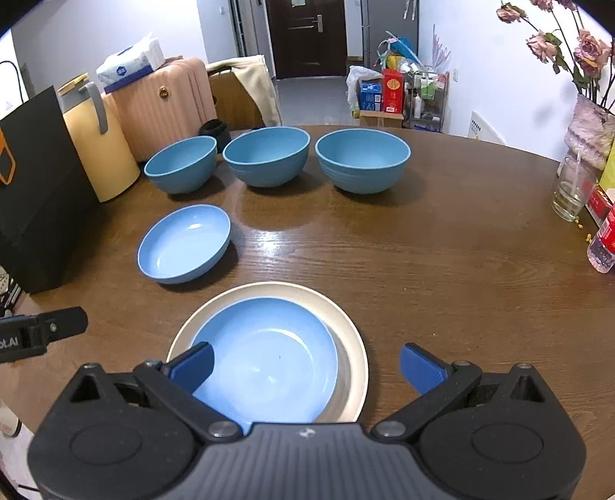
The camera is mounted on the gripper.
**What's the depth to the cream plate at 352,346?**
About 10.5 in.

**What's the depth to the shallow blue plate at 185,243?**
About 16.0 in.

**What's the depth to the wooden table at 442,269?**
About 13.6 in.

